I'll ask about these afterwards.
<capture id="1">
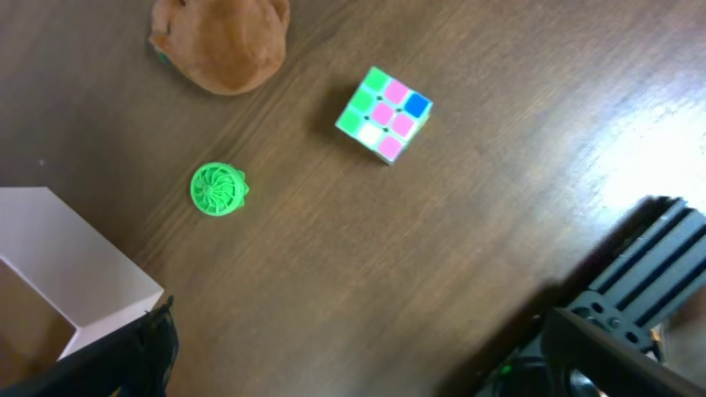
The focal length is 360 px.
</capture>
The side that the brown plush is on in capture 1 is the left.
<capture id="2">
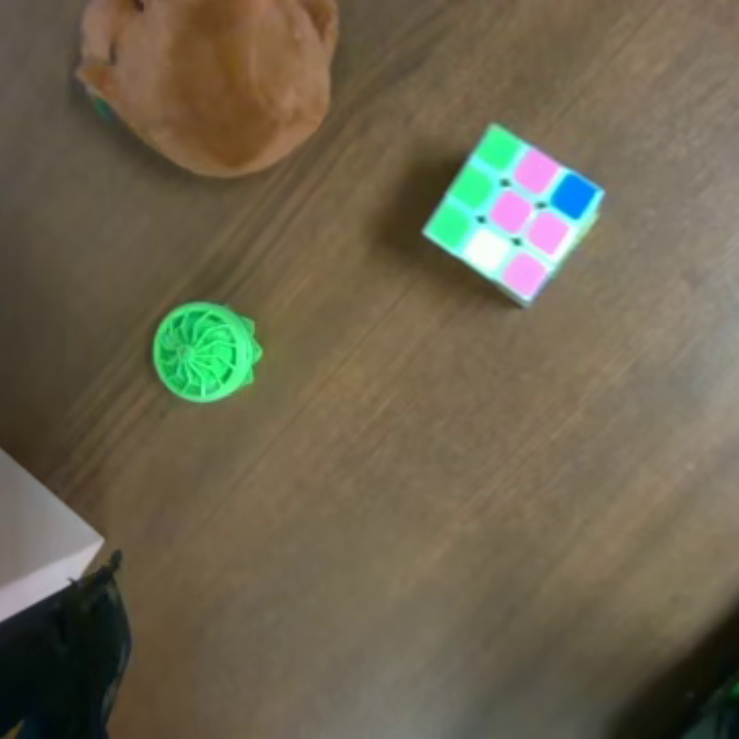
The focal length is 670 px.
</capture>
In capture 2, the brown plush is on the left.
